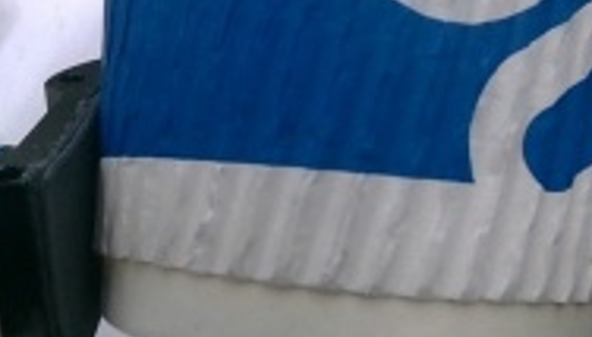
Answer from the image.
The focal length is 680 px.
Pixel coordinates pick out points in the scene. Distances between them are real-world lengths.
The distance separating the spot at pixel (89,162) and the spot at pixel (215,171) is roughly 1.8 cm.
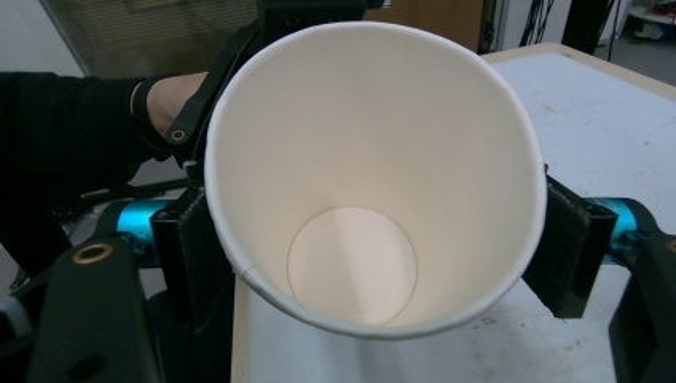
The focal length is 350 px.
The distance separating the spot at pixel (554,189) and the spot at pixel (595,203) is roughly 0.9 cm.
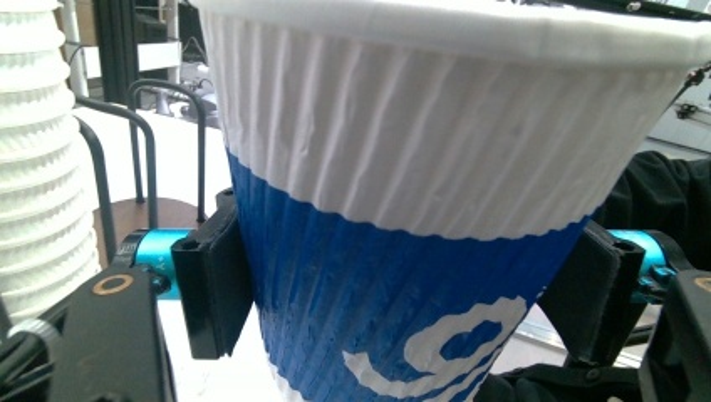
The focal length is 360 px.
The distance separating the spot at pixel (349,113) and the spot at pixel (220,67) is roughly 2.4 cm.
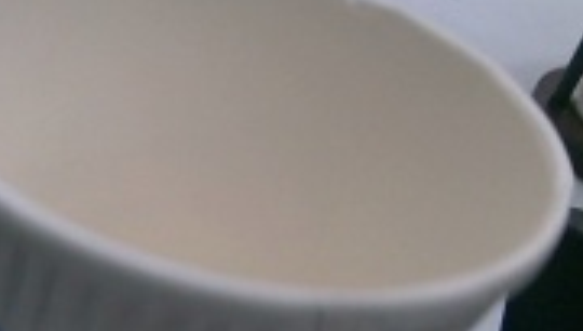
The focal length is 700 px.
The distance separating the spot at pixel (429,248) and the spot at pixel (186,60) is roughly 5.0 cm.
